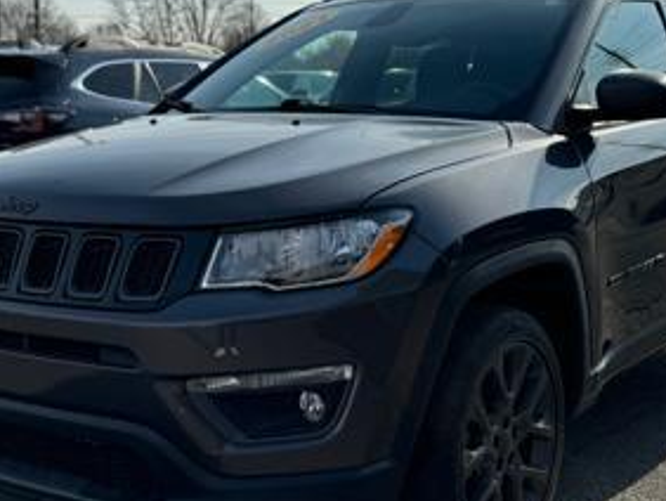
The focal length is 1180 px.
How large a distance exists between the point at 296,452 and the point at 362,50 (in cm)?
199

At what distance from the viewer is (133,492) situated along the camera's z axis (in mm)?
2897

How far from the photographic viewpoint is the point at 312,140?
3354 mm

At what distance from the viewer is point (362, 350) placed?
9.35 ft

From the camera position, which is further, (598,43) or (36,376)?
(598,43)

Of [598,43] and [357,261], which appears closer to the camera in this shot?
[357,261]

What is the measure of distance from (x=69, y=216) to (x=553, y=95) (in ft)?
5.32

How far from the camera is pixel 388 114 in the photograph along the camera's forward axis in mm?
3858

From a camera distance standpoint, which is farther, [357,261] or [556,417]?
[556,417]

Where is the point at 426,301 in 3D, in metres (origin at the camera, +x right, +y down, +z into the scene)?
(0.24, 0.13, 2.97)

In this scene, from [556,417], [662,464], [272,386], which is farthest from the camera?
[662,464]

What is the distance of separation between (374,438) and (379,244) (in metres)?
0.48

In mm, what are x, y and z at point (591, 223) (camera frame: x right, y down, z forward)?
(812, -85, 3690)

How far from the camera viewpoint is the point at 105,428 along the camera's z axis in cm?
286

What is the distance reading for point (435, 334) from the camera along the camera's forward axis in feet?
9.91

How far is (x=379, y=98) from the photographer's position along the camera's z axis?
160 inches

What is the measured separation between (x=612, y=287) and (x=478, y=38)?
989 millimetres

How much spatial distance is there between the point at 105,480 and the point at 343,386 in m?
0.65

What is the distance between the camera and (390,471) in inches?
116

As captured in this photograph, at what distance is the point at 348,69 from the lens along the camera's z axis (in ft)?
14.2

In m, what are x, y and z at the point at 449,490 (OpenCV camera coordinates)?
(0.31, 0.64, 3.13)

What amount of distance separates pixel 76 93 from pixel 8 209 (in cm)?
569

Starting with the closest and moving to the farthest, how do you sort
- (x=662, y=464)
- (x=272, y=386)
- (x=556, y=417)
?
(x=272, y=386) → (x=556, y=417) → (x=662, y=464)
